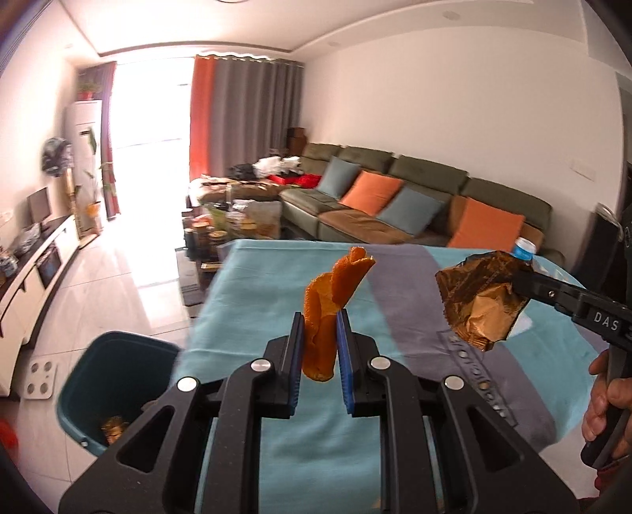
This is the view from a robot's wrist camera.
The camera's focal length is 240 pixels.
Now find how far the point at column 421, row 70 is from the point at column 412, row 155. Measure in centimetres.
109.1 centimetres
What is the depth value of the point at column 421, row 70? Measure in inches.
77.1 inches
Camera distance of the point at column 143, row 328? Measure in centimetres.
126.2 centimetres
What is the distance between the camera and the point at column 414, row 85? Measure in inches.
83.1 inches
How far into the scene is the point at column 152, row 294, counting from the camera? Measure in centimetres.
158.1 centimetres
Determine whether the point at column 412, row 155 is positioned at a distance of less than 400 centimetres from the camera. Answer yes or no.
yes
